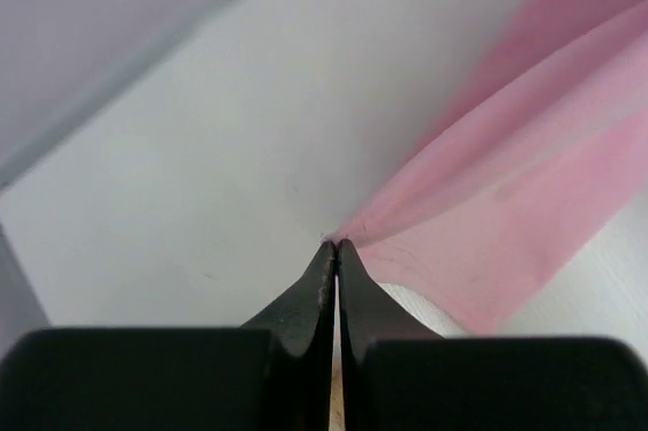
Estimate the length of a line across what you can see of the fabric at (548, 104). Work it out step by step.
Actual size ~ 18.5 cm
Endpoints: (485, 56), (647, 181)
Apparent size = sqrt((647 - 485)**2 + (181 - 56)**2) = 205 px
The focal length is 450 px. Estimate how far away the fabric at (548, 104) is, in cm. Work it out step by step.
Depth = focal length * actual size / apparent size = 450 * 18.5 / 205 = 40.6 cm
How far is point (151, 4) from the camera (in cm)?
44.4
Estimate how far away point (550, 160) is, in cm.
41.4
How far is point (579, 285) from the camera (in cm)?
40.5
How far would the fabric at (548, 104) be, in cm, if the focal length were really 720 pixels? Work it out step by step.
Depth = focal length * actual size / apparent size = 720 * 18.5 / 205 = 65.0 cm
